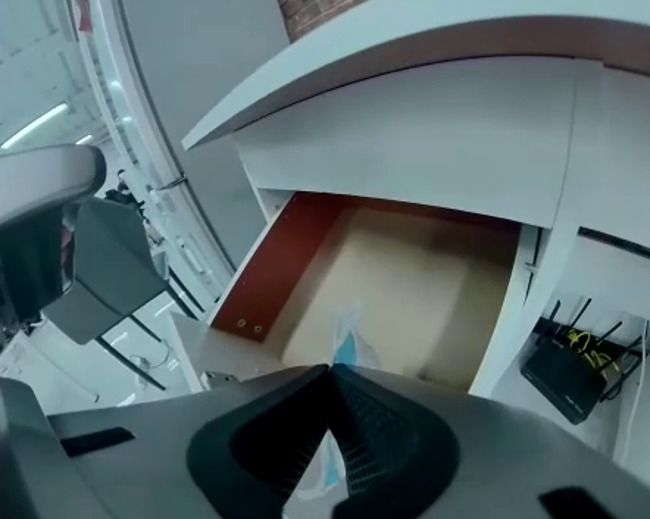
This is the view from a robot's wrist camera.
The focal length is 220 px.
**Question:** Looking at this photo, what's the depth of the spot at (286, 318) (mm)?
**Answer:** 331 mm

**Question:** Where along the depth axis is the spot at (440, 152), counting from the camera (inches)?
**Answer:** 3.8 in

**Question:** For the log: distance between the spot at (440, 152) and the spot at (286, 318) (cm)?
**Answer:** 29.9 cm

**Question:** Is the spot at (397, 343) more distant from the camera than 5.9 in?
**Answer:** yes

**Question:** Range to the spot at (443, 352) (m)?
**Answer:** 0.212 m

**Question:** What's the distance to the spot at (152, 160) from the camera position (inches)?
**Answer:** 17.3 in

